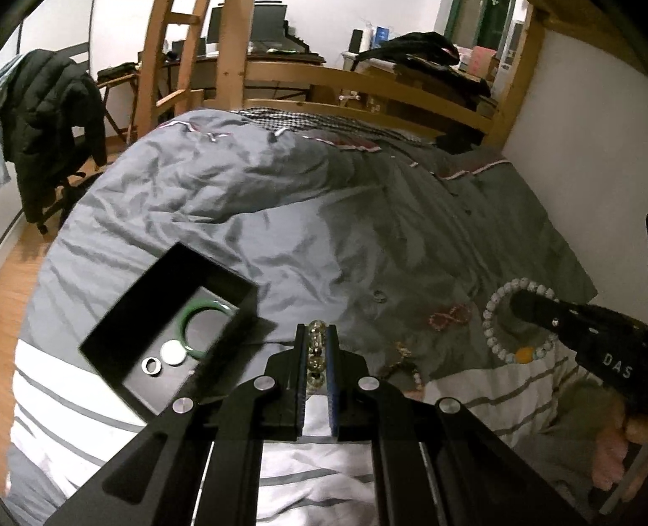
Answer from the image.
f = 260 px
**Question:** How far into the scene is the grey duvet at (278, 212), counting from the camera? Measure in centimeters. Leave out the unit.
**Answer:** 38.7

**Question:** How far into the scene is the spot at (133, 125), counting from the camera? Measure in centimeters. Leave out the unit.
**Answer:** 139.4

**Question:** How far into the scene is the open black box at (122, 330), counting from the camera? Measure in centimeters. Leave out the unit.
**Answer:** 21.1

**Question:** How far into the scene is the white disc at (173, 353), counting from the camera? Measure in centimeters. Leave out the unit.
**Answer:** 24.0

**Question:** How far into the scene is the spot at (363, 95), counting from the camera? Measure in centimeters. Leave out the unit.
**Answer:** 143.5

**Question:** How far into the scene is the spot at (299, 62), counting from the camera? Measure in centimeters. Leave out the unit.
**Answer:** 130.1

